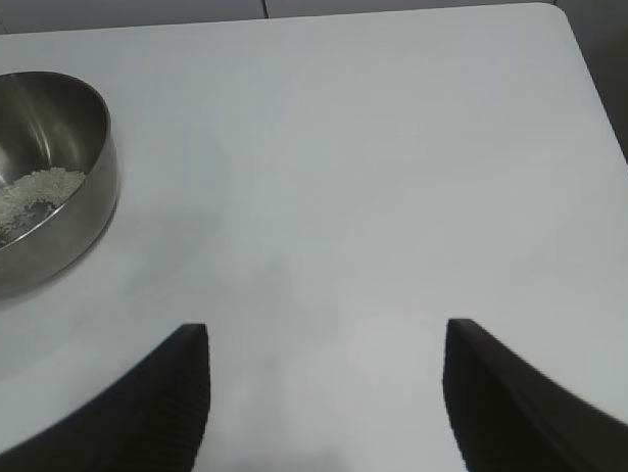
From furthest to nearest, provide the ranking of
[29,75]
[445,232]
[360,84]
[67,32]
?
[67,32]
[360,84]
[29,75]
[445,232]

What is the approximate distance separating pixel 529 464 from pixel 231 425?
25.9cm

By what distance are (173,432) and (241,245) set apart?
307 mm

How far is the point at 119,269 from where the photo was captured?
0.394 m

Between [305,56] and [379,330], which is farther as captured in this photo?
[305,56]

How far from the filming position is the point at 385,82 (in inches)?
20.73

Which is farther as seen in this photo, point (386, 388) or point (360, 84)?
point (360, 84)

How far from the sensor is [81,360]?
0.349m

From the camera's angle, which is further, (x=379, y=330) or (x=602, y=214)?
(x=602, y=214)

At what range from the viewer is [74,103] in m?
0.454

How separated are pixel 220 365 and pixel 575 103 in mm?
393

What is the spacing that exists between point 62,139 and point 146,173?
3.34 inches

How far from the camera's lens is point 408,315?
0.353m

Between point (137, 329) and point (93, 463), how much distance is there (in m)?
0.309

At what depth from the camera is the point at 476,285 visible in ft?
1.195

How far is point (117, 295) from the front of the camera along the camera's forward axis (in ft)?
1.246

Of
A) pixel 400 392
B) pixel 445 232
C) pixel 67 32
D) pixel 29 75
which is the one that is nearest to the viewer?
pixel 400 392

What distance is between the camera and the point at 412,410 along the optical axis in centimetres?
31.2

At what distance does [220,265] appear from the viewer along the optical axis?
15.38 inches

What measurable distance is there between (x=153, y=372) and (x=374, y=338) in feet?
0.857

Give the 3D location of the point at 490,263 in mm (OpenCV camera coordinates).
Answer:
(126, 19, 376)

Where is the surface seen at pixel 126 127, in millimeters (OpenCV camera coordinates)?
(-180, -105, 505)

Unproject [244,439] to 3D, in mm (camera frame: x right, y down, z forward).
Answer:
(-40, 118, 308)
